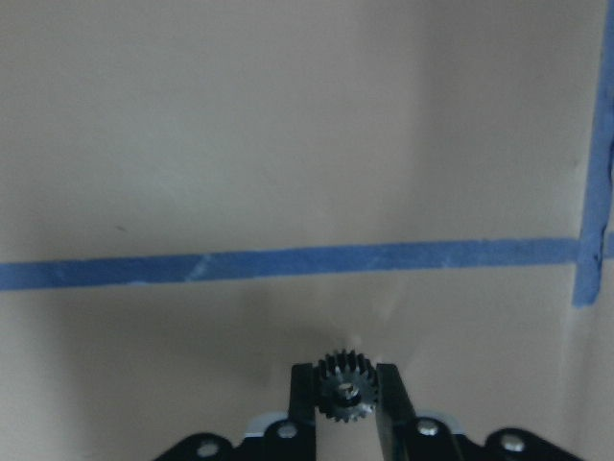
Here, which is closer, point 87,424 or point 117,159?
point 117,159

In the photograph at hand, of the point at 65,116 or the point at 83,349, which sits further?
the point at 83,349

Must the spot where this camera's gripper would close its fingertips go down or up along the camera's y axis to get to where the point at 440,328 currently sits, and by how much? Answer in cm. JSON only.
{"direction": "up", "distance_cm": 2.2}

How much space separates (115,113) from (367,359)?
11.6 cm

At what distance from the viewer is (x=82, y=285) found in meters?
0.155

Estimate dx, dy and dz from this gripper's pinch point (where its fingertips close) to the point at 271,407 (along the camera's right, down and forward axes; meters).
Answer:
(-0.027, 0.010, 0.010)

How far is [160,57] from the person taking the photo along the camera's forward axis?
138mm

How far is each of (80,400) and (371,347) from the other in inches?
4.39

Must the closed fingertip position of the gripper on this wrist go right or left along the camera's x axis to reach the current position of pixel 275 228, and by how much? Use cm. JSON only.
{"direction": "left", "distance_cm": 2.4}

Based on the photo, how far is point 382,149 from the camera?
5.79 inches

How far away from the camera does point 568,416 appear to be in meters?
0.176

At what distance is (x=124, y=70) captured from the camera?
138 millimetres

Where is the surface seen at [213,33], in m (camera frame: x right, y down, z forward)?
(-0.030, -0.060, 0.136)

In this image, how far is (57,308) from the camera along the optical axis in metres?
0.157

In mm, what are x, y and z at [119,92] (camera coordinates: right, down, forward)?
(-60, -43, 140)

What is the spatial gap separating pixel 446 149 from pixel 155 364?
0.423 feet

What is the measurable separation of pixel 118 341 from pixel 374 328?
93 millimetres

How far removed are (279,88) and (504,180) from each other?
0.081 m

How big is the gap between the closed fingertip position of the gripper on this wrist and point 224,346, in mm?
47

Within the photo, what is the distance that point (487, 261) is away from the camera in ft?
0.520

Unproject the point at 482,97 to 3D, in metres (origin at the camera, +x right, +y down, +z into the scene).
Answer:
(0.056, -0.043, 0.144)

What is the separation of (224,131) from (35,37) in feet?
0.207

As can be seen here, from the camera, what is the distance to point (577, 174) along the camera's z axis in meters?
0.152

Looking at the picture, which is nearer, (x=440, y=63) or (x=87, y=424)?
(x=440, y=63)

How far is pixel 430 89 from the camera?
5.63 inches
